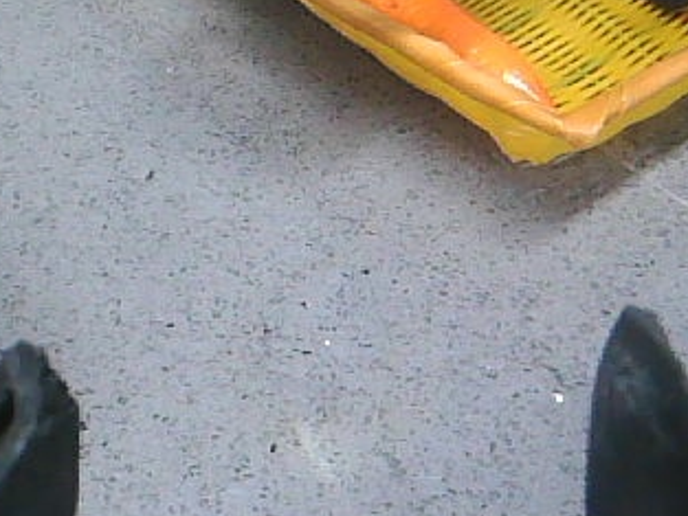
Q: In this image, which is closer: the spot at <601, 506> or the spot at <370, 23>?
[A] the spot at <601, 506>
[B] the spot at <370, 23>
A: [A] the spot at <601, 506>
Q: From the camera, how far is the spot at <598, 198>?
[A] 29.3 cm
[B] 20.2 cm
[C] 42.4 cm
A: [C] 42.4 cm
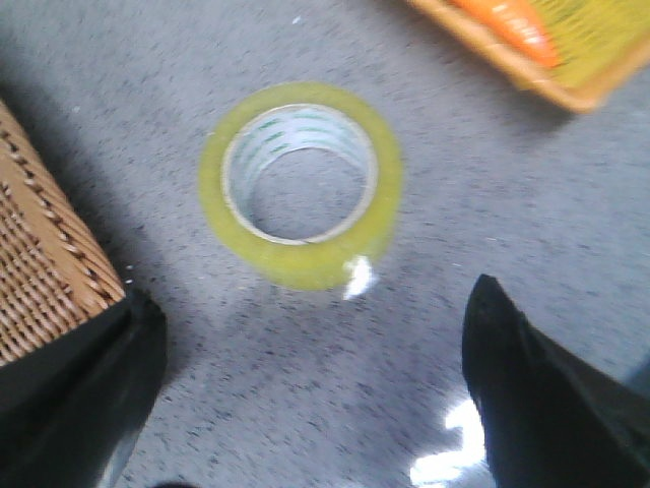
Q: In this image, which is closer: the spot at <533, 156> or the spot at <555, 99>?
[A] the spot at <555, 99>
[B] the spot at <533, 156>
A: [A] the spot at <555, 99>
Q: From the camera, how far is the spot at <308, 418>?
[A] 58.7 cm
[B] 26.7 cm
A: [B] 26.7 cm
